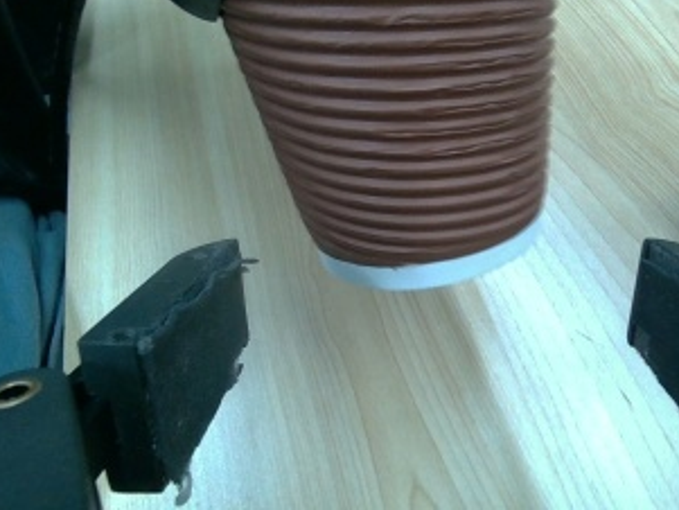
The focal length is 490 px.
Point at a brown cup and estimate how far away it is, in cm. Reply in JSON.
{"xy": [398, 59], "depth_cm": 8.1}
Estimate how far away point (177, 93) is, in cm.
29.6
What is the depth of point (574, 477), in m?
0.162
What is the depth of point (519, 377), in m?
0.182
